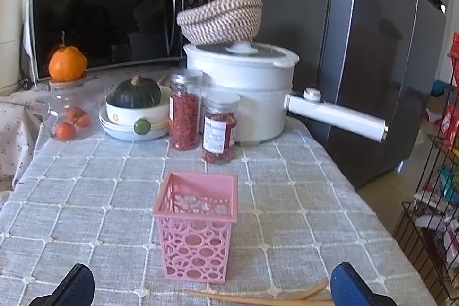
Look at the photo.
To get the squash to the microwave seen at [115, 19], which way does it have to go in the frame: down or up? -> up
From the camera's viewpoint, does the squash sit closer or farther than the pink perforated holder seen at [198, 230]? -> farther
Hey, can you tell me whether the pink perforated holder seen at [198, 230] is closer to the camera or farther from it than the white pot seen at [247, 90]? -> closer
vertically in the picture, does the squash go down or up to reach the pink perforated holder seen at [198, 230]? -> down
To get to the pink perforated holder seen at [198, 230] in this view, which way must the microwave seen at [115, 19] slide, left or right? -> right
